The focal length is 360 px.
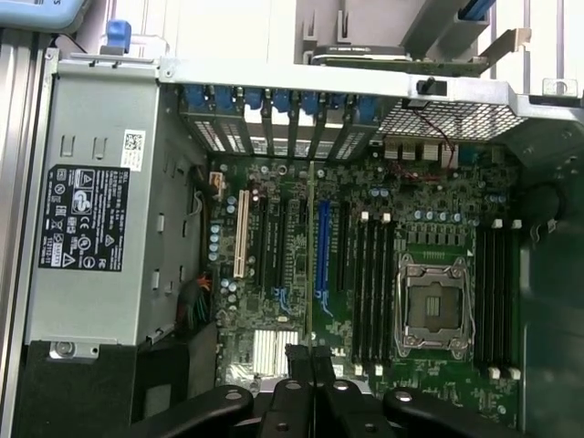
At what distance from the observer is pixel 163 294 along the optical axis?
26.0 centimetres

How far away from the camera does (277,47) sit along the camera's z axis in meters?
0.398

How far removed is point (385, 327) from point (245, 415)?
28.6 centimetres

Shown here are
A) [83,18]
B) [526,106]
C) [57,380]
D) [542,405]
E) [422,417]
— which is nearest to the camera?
[422,417]

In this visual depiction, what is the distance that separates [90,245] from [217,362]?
0.190m

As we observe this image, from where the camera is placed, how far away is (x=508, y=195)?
1.224ft

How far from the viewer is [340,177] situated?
1.215ft

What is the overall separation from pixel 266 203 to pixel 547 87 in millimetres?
243

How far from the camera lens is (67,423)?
20.5 cm

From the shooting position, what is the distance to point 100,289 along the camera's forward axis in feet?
0.701

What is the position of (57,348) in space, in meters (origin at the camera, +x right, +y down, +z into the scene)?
(-0.138, 0.074, 0.209)

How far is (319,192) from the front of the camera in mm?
368

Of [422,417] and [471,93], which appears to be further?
[471,93]

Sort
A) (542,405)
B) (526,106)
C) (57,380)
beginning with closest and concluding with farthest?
(57,380), (526,106), (542,405)

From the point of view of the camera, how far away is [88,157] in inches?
8.63

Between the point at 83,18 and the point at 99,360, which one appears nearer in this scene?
the point at 99,360

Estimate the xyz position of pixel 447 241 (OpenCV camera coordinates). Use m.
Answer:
(0.158, 0.018, 0.363)

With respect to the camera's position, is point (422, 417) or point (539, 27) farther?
point (539, 27)

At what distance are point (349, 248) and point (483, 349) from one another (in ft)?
0.551

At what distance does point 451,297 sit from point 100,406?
31.4 centimetres

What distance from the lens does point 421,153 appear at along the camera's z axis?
351 millimetres

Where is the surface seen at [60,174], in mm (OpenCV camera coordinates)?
(-141, -30, 218)

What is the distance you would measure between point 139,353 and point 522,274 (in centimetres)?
36.2
